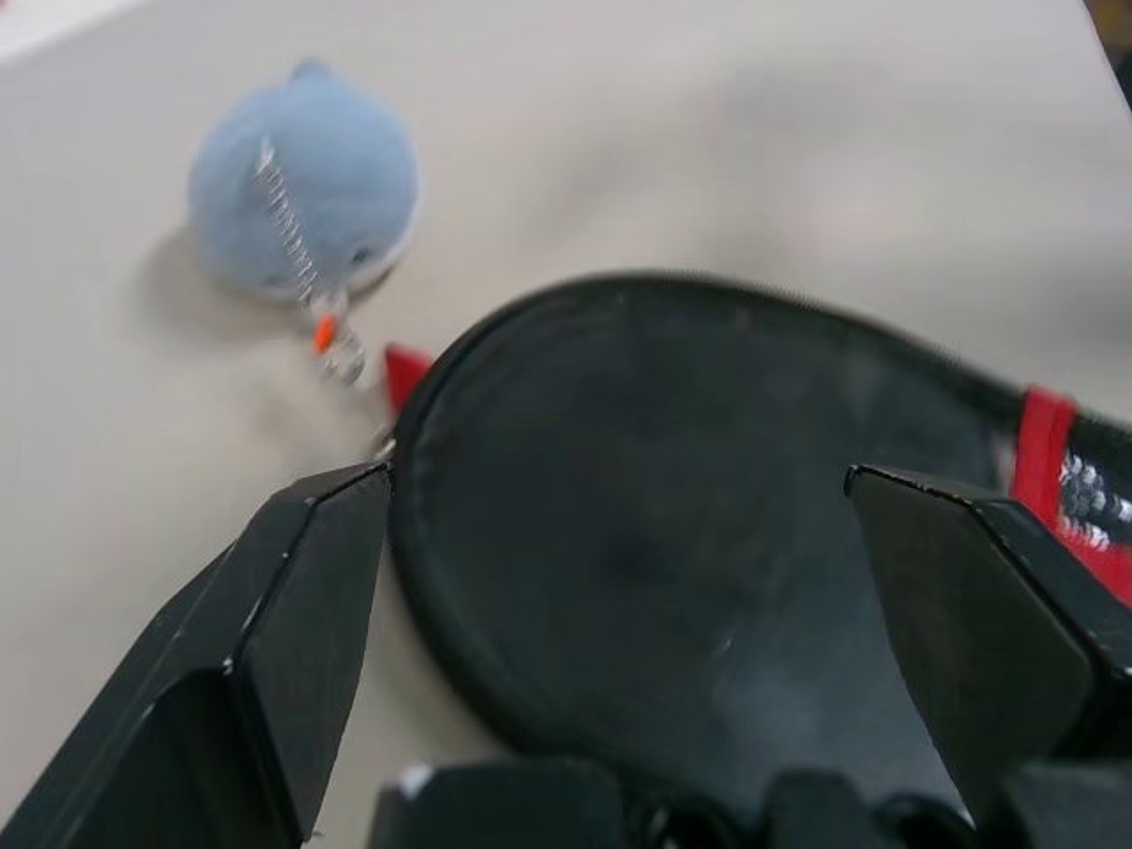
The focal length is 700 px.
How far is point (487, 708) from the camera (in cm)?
15.1
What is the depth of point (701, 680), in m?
0.159
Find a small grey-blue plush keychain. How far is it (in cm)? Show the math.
Pixel: (306, 184)
Opposite edges: (251, 295), (400, 125)
Span in the image = √((400 - 251)² + (295 - 125)²) = 226 px
Actual span ≈ 7.5 cm
Depth = focal length × actual span / span in the image = 700 × 7.5 / 226 = 23.2 cm
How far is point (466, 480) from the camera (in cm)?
18.1
